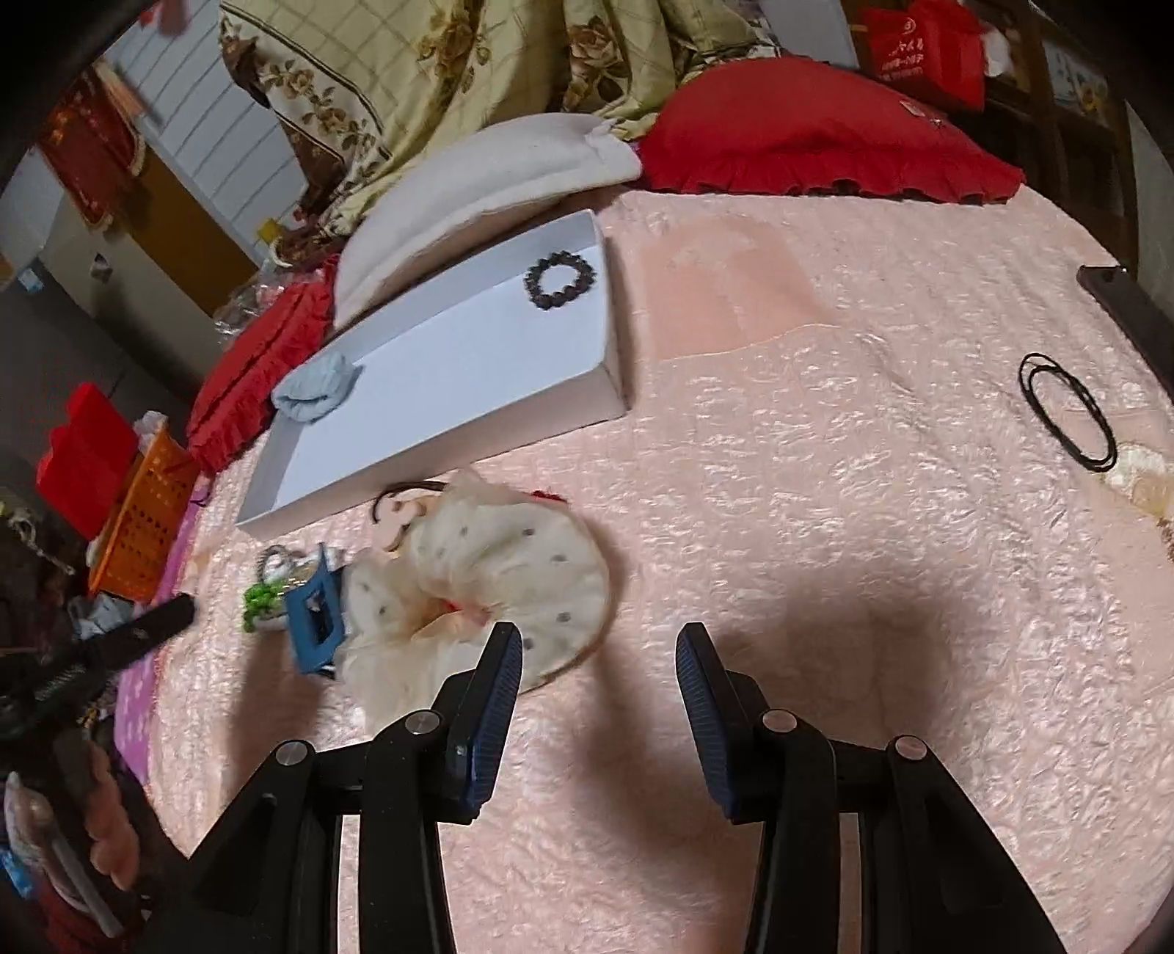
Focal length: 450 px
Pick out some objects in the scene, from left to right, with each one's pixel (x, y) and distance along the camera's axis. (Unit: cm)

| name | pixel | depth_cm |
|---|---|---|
| red pillow | [232, 406] | 40.9 |
| light blue scrunchie | [314, 389] | 34.5 |
| white shallow box | [460, 368] | 29.8 |
| white pillow | [480, 187] | 33.7 |
| black beaded bracelet | [585, 277] | 28.6 |

